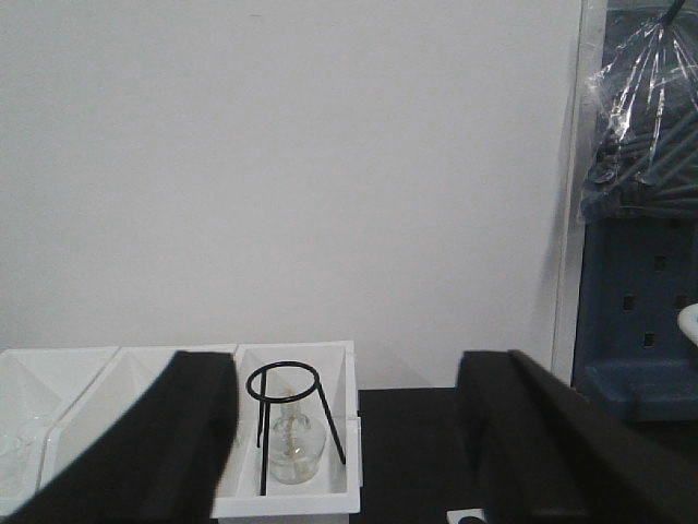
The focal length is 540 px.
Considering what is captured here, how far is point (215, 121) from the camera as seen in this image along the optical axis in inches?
27.73

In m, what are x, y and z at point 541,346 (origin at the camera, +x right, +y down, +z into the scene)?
(0.286, 0.148, 0.795)

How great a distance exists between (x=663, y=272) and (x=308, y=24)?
566 millimetres

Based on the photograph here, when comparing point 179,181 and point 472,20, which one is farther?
point 179,181

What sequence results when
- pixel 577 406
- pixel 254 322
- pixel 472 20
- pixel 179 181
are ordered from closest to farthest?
pixel 577 406
pixel 472 20
pixel 179 181
pixel 254 322

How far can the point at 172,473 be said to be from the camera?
0.08 m

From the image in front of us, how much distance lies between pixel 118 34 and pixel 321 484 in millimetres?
595

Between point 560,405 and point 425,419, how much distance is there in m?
0.69

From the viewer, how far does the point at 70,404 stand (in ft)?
2.00

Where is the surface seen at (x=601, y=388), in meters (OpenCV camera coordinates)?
(0.335, 0.187, 0.713)

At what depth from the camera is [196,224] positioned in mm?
744

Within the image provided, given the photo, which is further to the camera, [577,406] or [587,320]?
[587,320]

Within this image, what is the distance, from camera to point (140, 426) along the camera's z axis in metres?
0.09

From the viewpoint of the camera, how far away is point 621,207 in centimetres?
63.0

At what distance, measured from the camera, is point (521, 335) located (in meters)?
0.79

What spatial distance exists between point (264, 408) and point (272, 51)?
1.415 ft

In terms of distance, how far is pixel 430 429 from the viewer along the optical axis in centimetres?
71.7
